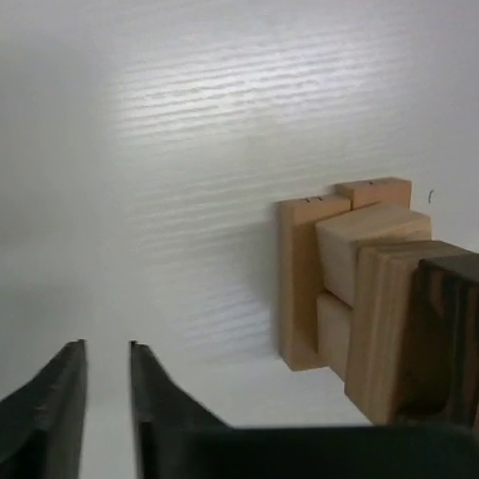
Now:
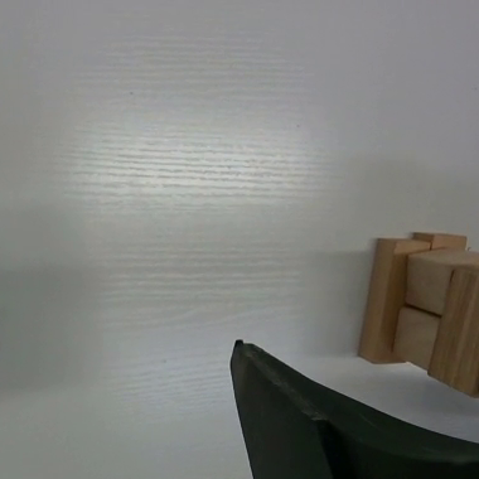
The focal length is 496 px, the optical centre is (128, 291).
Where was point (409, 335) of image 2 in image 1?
[327, 334]
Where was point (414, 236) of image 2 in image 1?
[335, 190]
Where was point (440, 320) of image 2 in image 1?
[351, 320]
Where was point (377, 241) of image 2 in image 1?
[278, 206]
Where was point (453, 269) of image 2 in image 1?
[357, 246]
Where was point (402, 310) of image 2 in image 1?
[319, 299]
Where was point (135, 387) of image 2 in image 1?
out of view
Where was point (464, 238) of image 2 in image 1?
[408, 185]
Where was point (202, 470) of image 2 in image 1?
out of view
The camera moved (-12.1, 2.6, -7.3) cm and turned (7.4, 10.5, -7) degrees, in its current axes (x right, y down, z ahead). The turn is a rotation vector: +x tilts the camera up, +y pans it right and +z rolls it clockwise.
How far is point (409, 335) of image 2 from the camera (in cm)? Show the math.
In image 1: (327, 334)
Lens distortion: small
Without the rotation = (327, 334) rotated by (-7.4, -10.5, 7) degrees = (221, 414)
Parallax in x = 221 - 409 = -188 px
Pixels from centre = 221 - 128 = 93 px
Depth = (focal length * move right - pixels from centre * move ahead) / parallax = (496 * (-12.1) - 93 * (-7.3)) / (-188) = (-6001.6 - (-678.9)) / (-188) = -5322.7 / (-188) = 28.3 cm
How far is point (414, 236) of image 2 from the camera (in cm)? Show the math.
In image 1: (335, 190)
Lens distortion: small
Without the rotation = (335, 190) rotated by (-7.4, -10.5, 7) degrees = (239, 278)
Parallax in x = 239 - 414 = -175 px
Pixels from centre = 239 - 128 = 111 px
Depth = (focal length * move right - pixels from centre * move ahead) / parallax = (496 * (-12.1) - 111 * (-7.3)) / (-175) = (-6001.6 - (-810.3)) / (-175) = -5191.3 / (-175) = 29.7 cm
